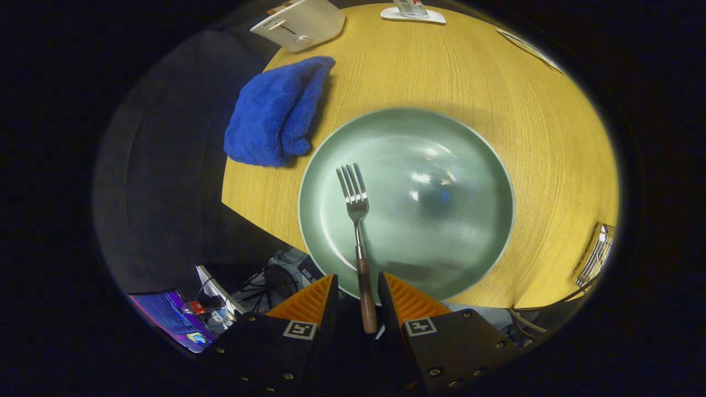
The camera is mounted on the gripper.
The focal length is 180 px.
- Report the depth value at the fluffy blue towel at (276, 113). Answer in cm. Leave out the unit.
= 15.8
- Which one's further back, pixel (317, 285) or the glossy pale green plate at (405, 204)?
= glossy pale green plate at (405, 204)
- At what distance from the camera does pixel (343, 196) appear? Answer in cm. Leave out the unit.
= 18.7
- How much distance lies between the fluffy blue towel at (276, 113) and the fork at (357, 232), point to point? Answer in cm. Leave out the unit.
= 17.4
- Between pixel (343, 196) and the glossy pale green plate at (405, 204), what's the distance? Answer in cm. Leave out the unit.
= 6.5
